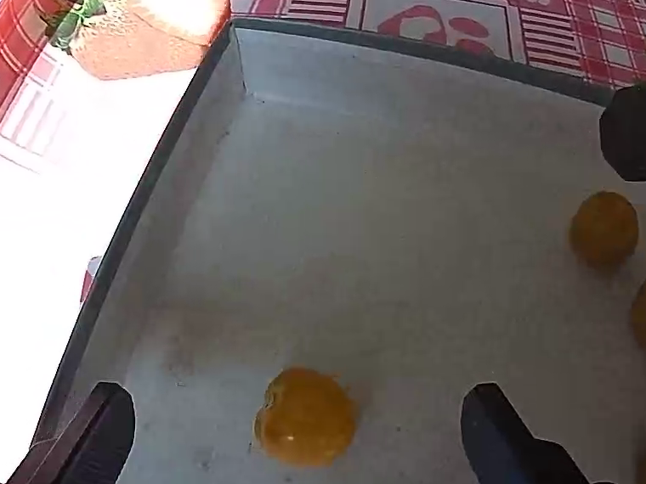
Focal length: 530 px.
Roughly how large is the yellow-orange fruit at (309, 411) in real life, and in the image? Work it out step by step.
Real span ≈ 2.4 cm
Edges: (290, 465), (324, 374)
Span in pixels = √((324 - 290)² + (465 - 374)²) = 97 px
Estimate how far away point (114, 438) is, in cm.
9.9
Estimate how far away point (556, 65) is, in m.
0.188
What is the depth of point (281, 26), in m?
0.156
